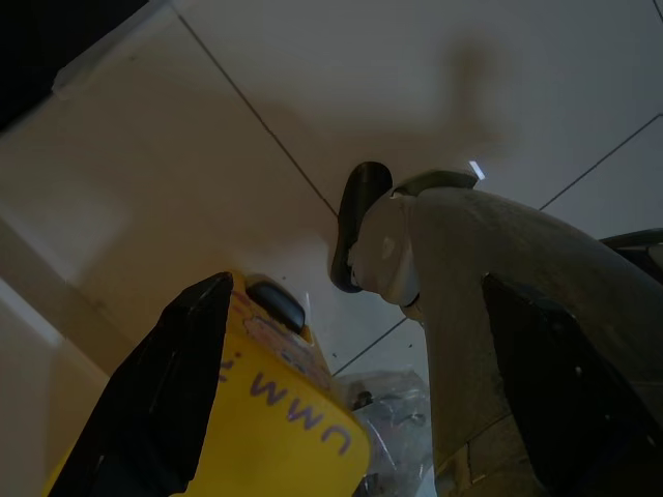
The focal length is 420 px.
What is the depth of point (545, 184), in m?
0.624
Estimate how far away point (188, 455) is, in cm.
8.1
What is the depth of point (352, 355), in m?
0.645
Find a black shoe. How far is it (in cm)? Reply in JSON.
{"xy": [369, 181], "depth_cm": 57.7}
